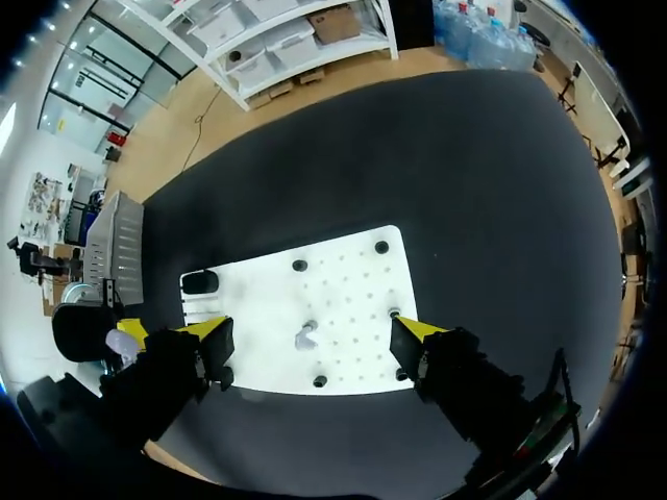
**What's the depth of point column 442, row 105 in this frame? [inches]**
7.9

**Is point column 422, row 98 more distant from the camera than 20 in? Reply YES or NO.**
NO

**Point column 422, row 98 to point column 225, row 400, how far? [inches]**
19.0

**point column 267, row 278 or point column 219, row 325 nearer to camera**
point column 219, row 325

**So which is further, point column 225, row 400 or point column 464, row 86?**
point column 225, row 400

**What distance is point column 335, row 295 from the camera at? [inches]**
8.0

